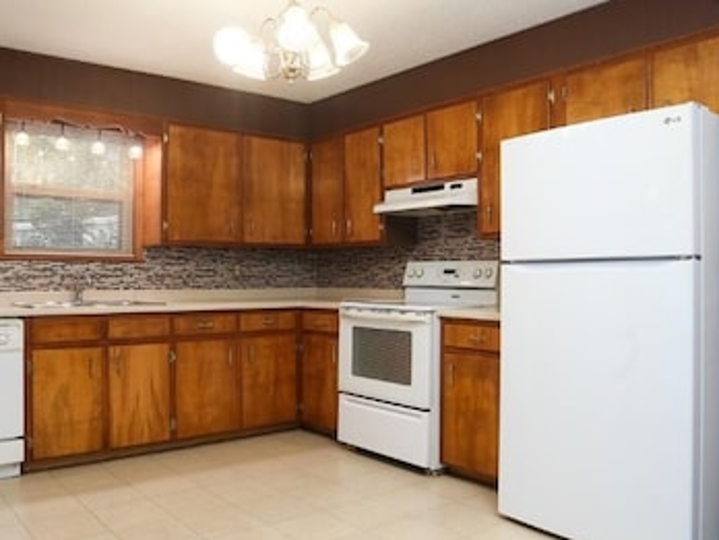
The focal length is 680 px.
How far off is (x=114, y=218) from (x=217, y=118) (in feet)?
3.30

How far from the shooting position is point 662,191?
2.62m

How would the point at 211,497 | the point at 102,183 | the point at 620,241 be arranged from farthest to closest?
the point at 102,183
the point at 211,497
the point at 620,241

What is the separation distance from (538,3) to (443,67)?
886 millimetres

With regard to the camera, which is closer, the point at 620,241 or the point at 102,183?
the point at 620,241

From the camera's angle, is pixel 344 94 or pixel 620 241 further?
pixel 344 94

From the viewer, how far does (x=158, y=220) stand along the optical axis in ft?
14.4

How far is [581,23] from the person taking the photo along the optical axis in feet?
11.7

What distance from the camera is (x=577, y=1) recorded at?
3461 millimetres

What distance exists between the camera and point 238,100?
16.0ft

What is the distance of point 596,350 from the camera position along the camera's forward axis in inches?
110

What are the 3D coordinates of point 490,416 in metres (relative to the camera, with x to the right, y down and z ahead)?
(0.65, 0.74, 3.49)

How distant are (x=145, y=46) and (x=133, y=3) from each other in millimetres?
642

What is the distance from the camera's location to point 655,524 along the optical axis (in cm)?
261

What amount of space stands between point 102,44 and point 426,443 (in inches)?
115

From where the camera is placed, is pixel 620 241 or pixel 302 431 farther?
pixel 302 431

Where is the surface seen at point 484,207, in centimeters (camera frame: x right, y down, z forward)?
(69, -35, 390)

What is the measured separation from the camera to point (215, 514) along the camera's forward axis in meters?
3.05

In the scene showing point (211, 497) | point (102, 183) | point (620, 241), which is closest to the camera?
point (620, 241)

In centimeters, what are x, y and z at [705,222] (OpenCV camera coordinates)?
(125, -17, 261)

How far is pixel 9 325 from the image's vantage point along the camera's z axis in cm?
345

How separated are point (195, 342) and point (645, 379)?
8.48 ft

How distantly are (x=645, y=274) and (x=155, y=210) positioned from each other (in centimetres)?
303
